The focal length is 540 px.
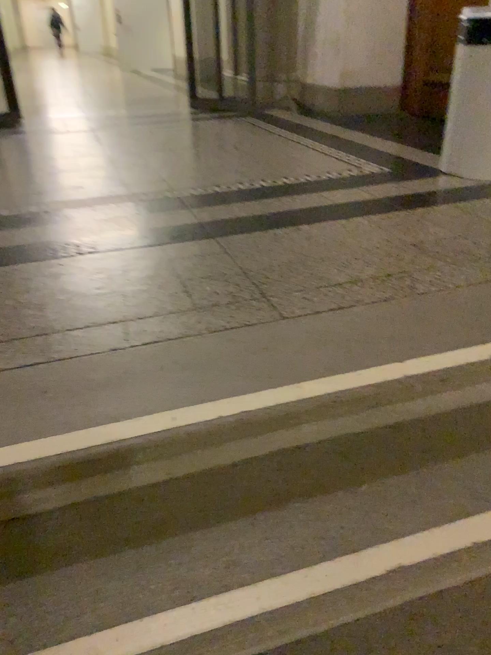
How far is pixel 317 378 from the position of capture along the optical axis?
117 cm

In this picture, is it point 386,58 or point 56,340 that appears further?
point 386,58

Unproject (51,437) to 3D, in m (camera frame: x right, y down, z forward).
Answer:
(-0.37, 0.22, 1.02)

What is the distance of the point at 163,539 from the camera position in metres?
1.00

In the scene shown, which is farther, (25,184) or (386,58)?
(386,58)

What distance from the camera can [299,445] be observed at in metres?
1.21

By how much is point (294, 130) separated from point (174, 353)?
322 cm

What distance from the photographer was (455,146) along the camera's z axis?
2578 mm

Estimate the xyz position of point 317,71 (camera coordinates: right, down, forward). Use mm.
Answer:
(623, -2129, 4641)

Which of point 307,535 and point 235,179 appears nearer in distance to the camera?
point 307,535

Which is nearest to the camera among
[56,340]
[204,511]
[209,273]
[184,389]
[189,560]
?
[189,560]

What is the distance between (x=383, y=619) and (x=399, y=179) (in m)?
2.15

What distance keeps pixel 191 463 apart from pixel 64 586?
1.10 ft

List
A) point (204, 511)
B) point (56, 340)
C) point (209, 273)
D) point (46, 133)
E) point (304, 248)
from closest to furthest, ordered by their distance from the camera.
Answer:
point (204, 511)
point (56, 340)
point (209, 273)
point (304, 248)
point (46, 133)

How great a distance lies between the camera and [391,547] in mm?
967

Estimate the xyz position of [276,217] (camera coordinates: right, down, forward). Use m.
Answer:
(0.13, -0.42, 2.20)

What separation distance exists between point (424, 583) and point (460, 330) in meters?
0.62

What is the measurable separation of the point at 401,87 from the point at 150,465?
4.32 metres

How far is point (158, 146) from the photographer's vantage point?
3.64m

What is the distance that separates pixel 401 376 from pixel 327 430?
0.67 ft

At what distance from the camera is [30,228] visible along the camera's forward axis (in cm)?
219

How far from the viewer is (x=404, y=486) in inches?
43.3

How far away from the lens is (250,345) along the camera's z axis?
1.31 metres
